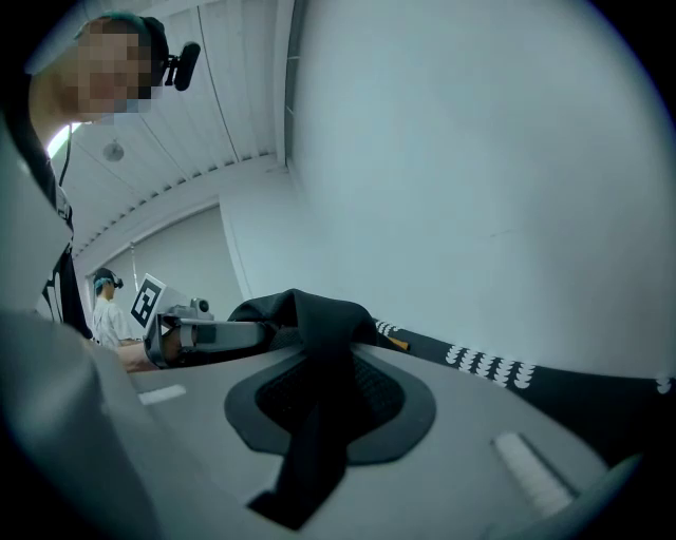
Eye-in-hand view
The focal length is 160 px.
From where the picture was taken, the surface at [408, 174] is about 50 cm away.
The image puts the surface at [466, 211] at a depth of 36 cm.
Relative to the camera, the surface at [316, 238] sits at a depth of 175 cm.
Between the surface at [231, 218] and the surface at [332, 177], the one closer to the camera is the surface at [332, 177].
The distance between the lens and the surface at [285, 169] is 196 cm.
